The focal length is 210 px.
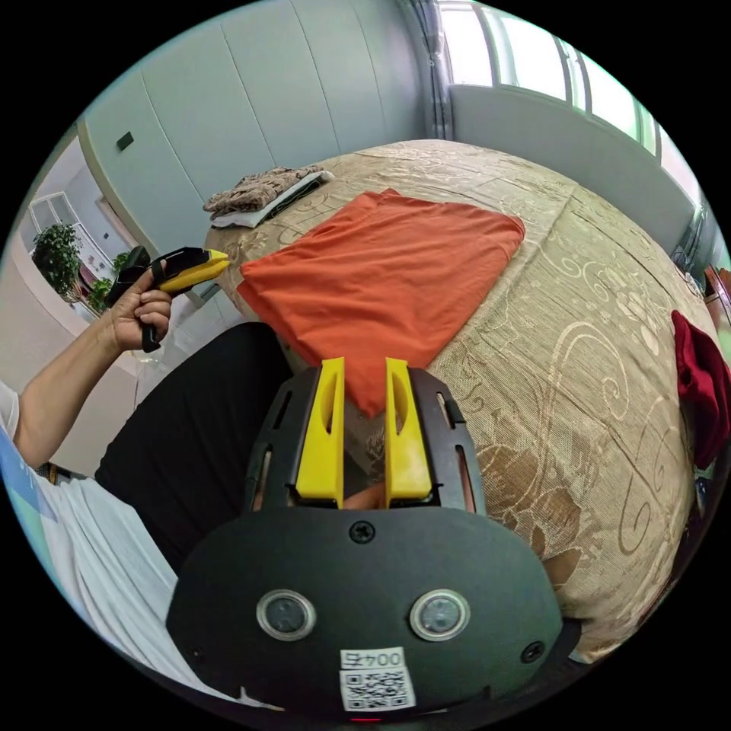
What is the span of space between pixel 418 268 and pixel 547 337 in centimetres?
25.4

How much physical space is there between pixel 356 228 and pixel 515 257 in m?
0.35

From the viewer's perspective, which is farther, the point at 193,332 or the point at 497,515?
the point at 193,332

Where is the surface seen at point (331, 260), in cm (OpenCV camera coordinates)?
(-7.2, -21.8, 37.7)

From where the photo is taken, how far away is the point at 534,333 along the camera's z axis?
283 millimetres

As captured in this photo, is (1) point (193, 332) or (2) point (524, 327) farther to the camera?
(1) point (193, 332)

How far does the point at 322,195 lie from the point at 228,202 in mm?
383

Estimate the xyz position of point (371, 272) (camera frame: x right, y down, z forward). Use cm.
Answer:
(0.6, -17.7, 35.1)

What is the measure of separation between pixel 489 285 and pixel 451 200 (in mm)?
432

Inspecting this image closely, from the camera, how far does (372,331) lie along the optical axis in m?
0.30

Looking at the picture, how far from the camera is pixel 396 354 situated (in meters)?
0.27

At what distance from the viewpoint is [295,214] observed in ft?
1.95

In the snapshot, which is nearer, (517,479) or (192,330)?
(517,479)

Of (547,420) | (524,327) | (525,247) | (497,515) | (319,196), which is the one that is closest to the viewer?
(497,515)

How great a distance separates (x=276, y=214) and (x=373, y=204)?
43.0 cm

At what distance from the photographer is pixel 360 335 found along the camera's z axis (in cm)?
29.7

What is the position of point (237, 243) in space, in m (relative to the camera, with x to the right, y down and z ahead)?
(-0.457, -0.452, 0.583)

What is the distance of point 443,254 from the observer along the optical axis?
0.36 metres

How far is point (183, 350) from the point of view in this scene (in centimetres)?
151.0

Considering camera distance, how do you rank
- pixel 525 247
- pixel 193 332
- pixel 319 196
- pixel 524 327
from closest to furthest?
pixel 524 327, pixel 525 247, pixel 319 196, pixel 193 332

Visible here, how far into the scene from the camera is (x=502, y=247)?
1.102 ft

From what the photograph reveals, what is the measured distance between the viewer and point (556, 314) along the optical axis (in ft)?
0.96

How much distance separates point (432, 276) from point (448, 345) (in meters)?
0.14
